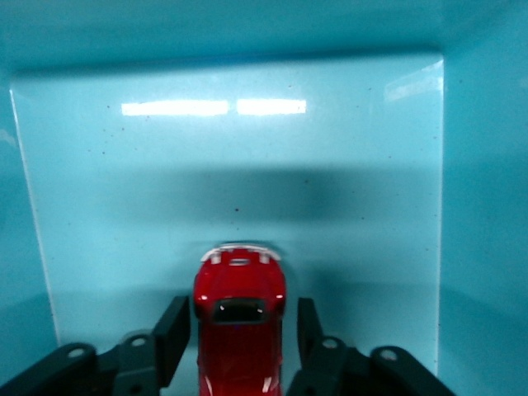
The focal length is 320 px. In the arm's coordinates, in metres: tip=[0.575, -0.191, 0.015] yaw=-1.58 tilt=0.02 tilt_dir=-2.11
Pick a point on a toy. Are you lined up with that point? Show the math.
Toy: at (239, 282)
Where the gripper would land: (244, 315)
Offset right in the image ≈ -0.001 m
Offset up in the image ≈ 0.024 m
Image right, in the arm's axes = (cos(yaw), sin(yaw)) = (cos(-1.58), sin(-1.58)) = (-0.009, -1.000)
Image up, in the arm's axes = (-sin(yaw), cos(yaw)) = (1.000, -0.009)
Move = offset right × image right + offset up × image up = -0.001 × (-0.009, -1.000) + 0.024 × (1.000, -0.009) = (0.024, 0.001) m
Target = tip + move = (0.575, -0.191) + (0.024, 0.001) = (0.599, -0.190) m
Length of the move = √(0.024² + 0.001²) = 0.024 m
Lined up (within 0.02 m)? 0.024 ≥ 0.02, so no
